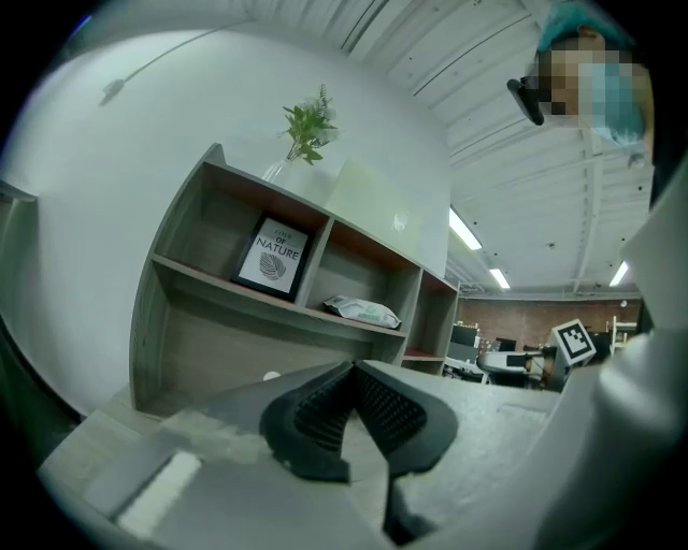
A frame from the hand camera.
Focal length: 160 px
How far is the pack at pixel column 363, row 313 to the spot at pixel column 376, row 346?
20.1 cm
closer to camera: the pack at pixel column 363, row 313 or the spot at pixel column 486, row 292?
the pack at pixel column 363, row 313
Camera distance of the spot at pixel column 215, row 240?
32.9 cm
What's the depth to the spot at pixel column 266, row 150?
39.3 cm
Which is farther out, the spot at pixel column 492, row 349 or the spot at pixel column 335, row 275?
the spot at pixel column 492, row 349
